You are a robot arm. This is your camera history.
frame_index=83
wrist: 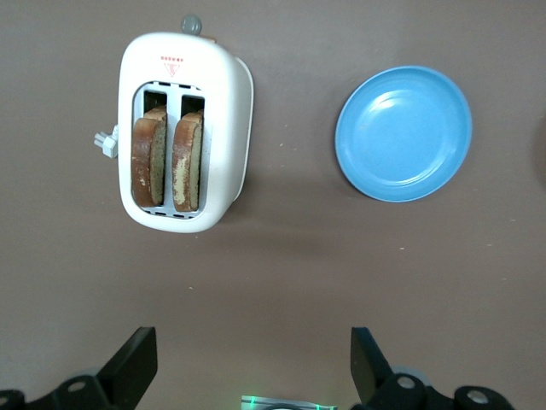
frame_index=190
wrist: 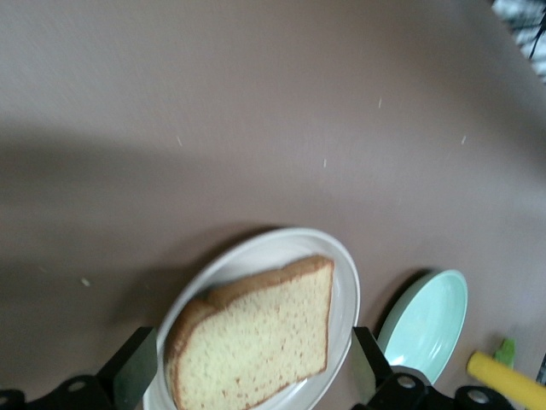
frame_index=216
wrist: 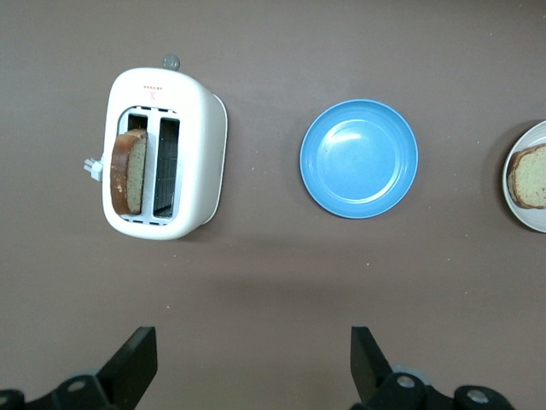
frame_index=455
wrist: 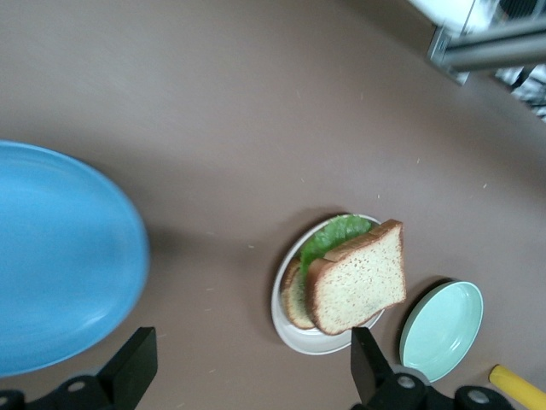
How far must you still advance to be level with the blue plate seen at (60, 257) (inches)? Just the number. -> 5.1
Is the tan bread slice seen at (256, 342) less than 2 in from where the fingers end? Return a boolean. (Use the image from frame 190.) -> false
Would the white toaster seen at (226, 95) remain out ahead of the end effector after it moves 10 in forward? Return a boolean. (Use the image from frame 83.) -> false
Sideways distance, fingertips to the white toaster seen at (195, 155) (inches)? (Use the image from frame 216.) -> left: 3.6
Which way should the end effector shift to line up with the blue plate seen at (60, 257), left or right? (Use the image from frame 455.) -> left
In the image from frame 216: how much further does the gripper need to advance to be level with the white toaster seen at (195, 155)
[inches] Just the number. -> 10.6
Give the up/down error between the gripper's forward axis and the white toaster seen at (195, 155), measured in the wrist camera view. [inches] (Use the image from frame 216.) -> up: 4.2
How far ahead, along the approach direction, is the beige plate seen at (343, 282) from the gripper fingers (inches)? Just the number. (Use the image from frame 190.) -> 5.8
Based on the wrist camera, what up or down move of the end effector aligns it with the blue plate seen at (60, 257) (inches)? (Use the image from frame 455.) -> up: 0.3
